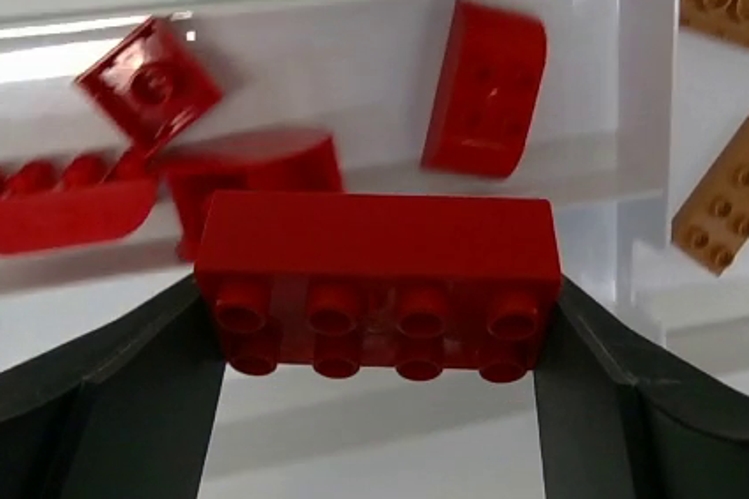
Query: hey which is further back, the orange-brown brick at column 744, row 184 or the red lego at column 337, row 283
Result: the orange-brown brick
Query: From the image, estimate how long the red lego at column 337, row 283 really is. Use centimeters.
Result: 6.4 centimetres
